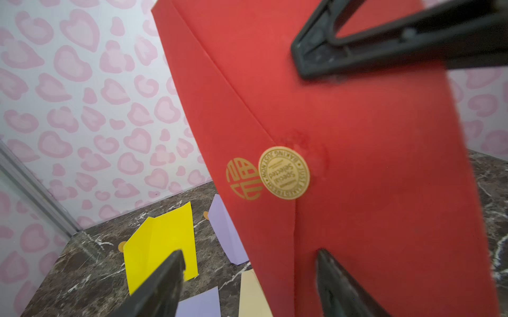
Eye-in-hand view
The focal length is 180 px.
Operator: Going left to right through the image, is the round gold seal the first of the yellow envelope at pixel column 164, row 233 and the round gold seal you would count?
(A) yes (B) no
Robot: B
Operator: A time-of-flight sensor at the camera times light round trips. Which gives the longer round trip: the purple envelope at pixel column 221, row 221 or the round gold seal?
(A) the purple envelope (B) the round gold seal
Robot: A
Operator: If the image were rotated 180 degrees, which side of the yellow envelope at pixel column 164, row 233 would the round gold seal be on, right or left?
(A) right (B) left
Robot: B
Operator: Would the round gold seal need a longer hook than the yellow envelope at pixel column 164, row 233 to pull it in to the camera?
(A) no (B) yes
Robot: A
